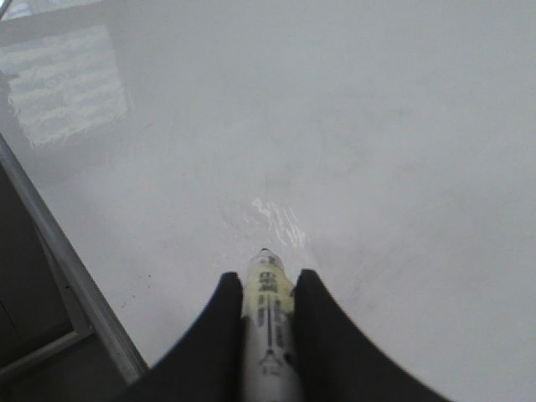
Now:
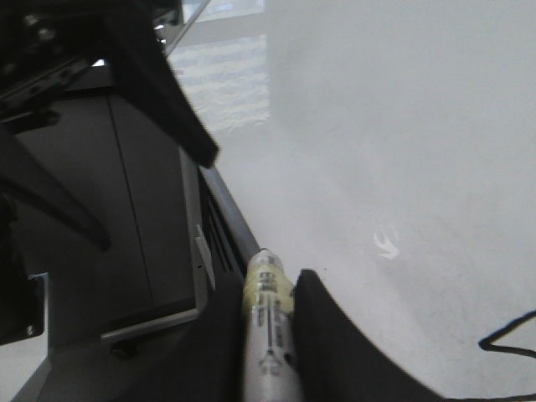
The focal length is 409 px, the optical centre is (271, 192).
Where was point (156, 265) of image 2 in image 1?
[14, 295]
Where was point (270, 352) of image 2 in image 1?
moved
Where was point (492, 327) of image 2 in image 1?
hidden
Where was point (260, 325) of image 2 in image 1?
moved
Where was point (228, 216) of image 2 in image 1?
[48, 234]
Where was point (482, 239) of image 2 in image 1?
[279, 215]
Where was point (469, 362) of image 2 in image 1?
hidden
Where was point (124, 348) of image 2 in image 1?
out of view
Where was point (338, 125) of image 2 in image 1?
[149, 119]
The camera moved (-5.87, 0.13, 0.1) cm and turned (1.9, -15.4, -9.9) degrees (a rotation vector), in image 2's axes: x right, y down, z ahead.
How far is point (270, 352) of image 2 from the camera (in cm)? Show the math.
In image 1: it moved, so can't triangulate
Estimated depth ≈ 8.4 cm
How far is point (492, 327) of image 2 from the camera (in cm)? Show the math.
In image 1: hidden, so can't triangulate
Estimated depth ≈ 23.5 cm
